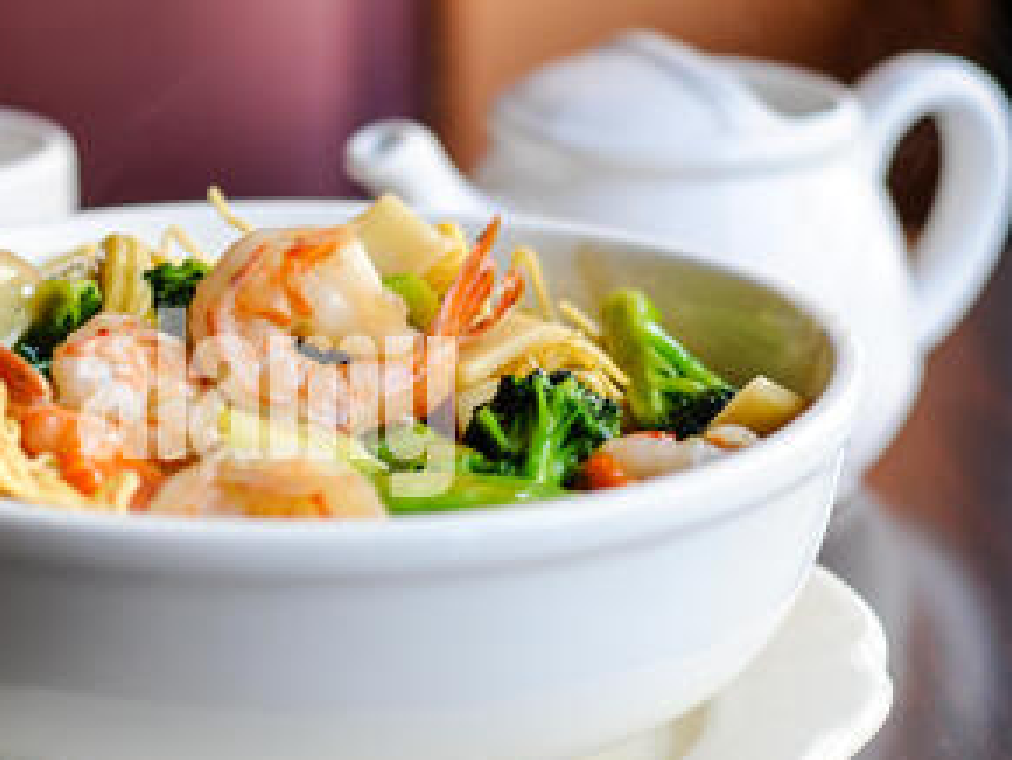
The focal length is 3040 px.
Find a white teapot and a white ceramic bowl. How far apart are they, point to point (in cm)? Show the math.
White teapot: pixel (754, 180), depth ≈ 66.1 cm
White ceramic bowl: pixel (309, 600), depth ≈ 43.8 cm
Offset in the image plane ≈ 12.8 cm
Depth offset = 66.1 − 43.8 = 22.3 cm
Straight-line distance = √(offset in the image plane² + depth offset²) = √(12.8² + 22.3²) = 25.7 cm
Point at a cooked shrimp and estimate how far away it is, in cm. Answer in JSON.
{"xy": [334, 327], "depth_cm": 51.2}
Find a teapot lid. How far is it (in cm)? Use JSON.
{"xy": [674, 106], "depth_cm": 67.1}
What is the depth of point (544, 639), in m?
0.45
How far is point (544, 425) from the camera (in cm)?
50.1
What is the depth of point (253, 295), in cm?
51.1
